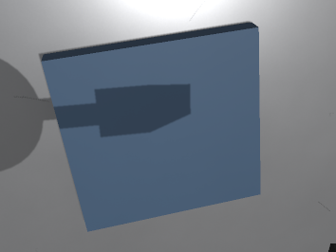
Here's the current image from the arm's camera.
Next: the tile at pixel column 159, row 122 or point column 313, row 204, which is closer to the camera?
tile at pixel column 159, row 122
Depth of point column 87, row 92 from the viewer? (Unit: inches) Just the number.
7.3
Give me the depth of point column 124, row 195. (Unit: inches) Just the number.
8.5
How far is point column 20, row 180 from me, looking through this camera? (Unit: inches) Just the number.
8.4
Find the distance between point column 171, row 72 and the camera. (Unit: inches) Just the number.
7.4
Report the depth value at point column 100, row 158. (Unit: inches) Just the number.
8.0
